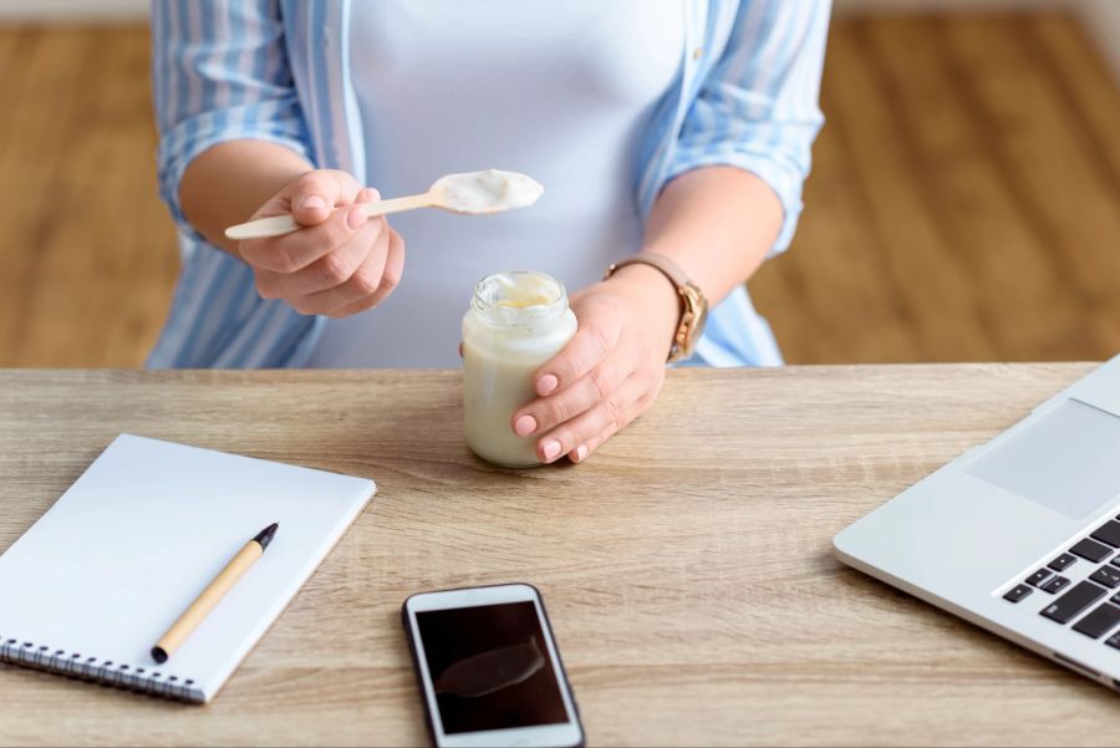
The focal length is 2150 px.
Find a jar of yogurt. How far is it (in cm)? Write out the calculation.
Position in the image: (508, 359)
Edge pixels: (490, 461), (525, 271)
Span in pixels = √((525 − 490)² + (461 − 271)²) = 193 px
Physical span ≈ 10.5 cm
Distance from the camera = focal length × physical span ÷ span in pixels = 2150 × 10.5 ÷ 193 = 117.0 cm
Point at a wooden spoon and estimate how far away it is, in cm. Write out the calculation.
Position in the image: (439, 194)
Edge pixels: (225, 232), (539, 184)
Span in pixels = √((539 − 225)² + (232 − 184)²) = 318 px
Physical span ≈ 17.4 cm
Distance from the camera = focal length × physical span ÷ span in pixels = 2150 × 17.4 ÷ 318 = 117.6 cm
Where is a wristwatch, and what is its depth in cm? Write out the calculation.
Position in the image: (687, 299)
Edge pixels: (646, 252), (698, 339)
Span in pixels = √((698 − 646)² + (339 − 252)²) = 101 px
Physical span ≈ 6.2 cm
Distance from the camera = focal length × physical span ÷ span in pixels = 2150 × 6.2 ÷ 101 = 132.0 cm
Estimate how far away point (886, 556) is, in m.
1.108
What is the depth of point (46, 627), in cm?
105.7
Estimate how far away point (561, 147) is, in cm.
146.2
